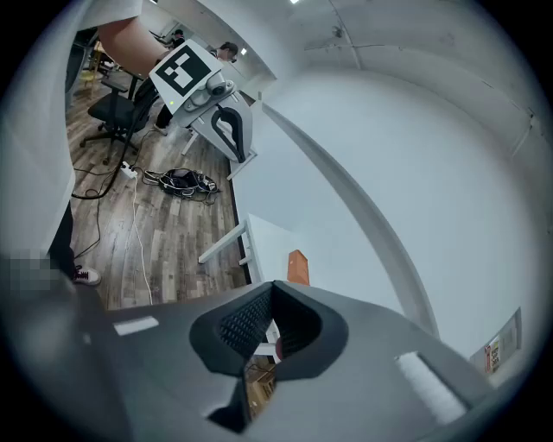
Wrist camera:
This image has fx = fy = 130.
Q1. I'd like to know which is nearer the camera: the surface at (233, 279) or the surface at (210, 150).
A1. the surface at (233, 279)

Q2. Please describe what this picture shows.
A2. A wide-angle view from a gripper shows an indoor room with a wood-patterned floor, pale walls, an office chair, a coil of cables on the floor, and another device bearing a black-and-white square marker.

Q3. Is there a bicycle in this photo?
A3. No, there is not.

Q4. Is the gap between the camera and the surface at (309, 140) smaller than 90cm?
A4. no

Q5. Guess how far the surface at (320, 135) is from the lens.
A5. about 119cm

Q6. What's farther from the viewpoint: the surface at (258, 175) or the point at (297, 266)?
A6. the surface at (258, 175)

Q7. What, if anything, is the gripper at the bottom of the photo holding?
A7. The gripper does not appear to be holding anything.

